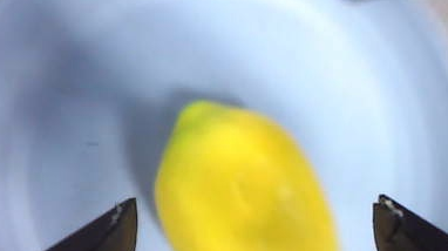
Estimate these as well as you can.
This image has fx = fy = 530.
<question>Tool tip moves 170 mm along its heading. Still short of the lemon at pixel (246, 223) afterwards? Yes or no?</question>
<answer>no</answer>
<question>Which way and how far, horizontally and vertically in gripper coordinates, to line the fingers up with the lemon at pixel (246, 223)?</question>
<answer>left: 5 mm; down: 44 mm</answer>
